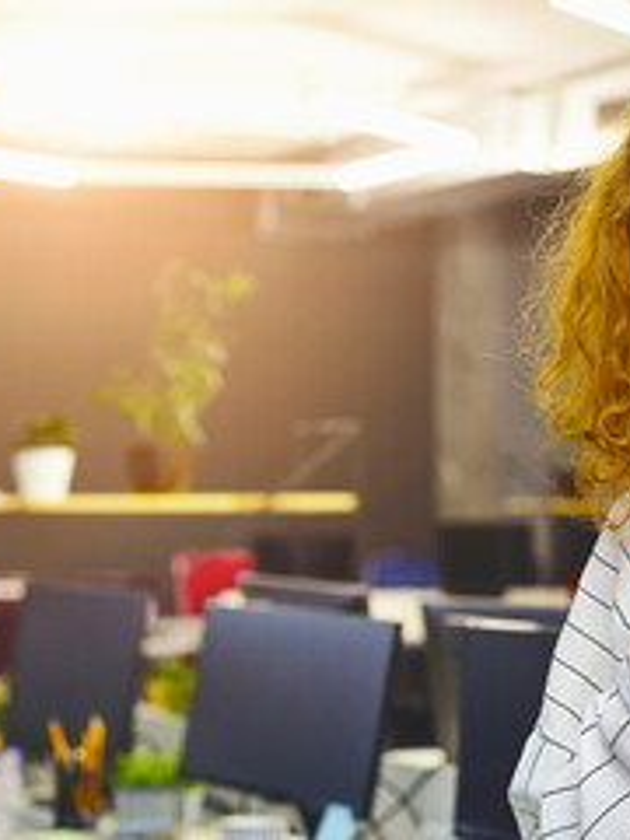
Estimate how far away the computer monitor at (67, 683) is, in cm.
341.6
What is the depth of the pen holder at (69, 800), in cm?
310.0
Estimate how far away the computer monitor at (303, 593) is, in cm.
366.1
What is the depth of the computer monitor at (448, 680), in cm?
311.5
